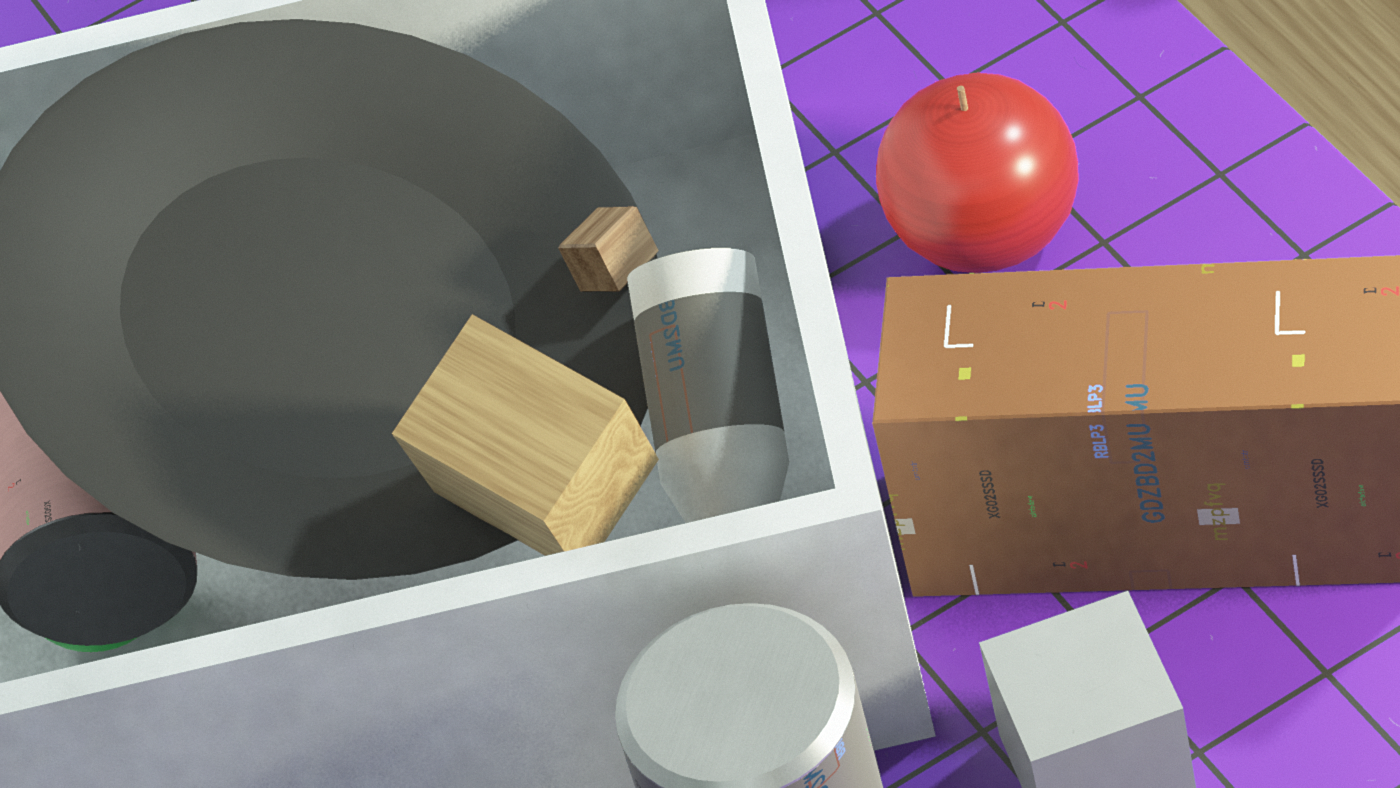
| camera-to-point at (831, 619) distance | 1.41 m |
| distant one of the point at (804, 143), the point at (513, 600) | The point at (804, 143) |
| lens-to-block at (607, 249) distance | 1.49 m |
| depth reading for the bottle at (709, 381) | 1.45 m |
